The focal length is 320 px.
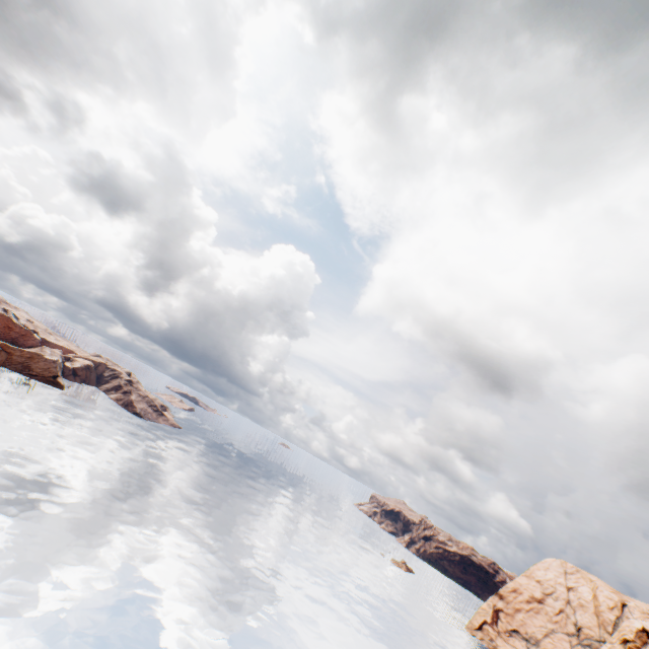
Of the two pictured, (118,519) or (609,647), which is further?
(609,647)

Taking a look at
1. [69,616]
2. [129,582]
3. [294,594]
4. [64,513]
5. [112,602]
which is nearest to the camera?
[69,616]

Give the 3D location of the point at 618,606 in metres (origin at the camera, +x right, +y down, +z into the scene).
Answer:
(70.85, 68.16, 78.31)

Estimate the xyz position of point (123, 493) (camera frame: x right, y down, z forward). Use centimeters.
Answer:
(-3640, 3054, 5869)

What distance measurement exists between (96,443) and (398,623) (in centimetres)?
7651

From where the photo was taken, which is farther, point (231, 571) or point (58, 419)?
point (58, 419)

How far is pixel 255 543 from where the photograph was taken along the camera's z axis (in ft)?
224

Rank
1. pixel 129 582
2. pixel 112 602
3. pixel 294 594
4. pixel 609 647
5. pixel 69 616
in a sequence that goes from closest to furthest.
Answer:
pixel 69 616, pixel 112 602, pixel 129 582, pixel 294 594, pixel 609 647

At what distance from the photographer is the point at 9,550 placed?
33.8 m

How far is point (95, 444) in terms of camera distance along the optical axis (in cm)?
7412

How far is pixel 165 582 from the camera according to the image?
41.7m

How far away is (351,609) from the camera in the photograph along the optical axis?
6188 cm

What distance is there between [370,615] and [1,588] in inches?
2431

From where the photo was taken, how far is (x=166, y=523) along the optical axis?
5638 centimetres

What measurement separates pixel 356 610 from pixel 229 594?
3050 centimetres

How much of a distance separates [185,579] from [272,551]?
29.0 m

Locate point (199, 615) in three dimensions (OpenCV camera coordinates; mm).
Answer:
(-15136, 35113, 39219)

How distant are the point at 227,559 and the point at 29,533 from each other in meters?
29.9

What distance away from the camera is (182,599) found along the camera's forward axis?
40.2 metres

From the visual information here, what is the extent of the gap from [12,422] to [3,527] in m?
36.3

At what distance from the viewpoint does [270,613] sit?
47.2 m

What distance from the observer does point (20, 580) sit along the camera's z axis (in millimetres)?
31125
